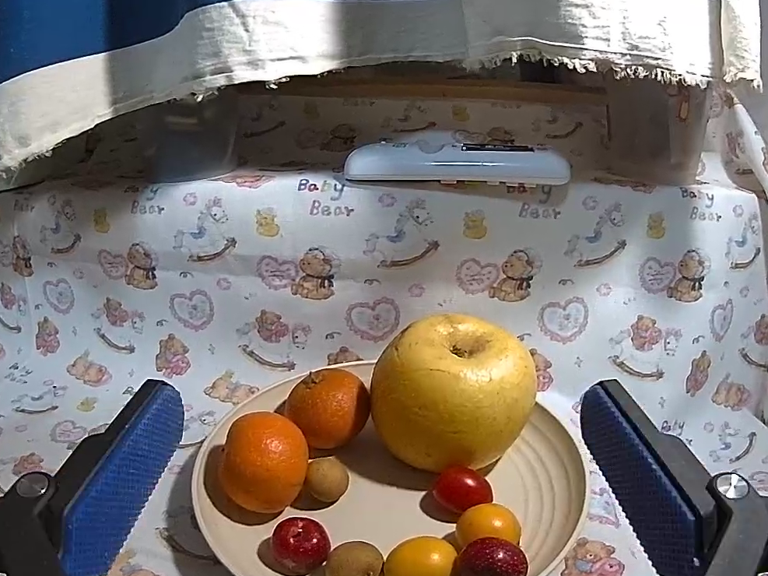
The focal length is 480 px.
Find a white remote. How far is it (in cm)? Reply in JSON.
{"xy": [442, 156], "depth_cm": 28.4}
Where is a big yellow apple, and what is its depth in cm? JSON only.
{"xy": [454, 381], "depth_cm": 21.4}
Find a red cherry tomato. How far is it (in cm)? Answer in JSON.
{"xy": [459, 486], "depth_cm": 20.2}
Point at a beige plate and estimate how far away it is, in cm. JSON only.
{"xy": [537, 479], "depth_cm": 22.2}
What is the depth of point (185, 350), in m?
0.331
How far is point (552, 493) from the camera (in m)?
0.208
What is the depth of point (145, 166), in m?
0.321
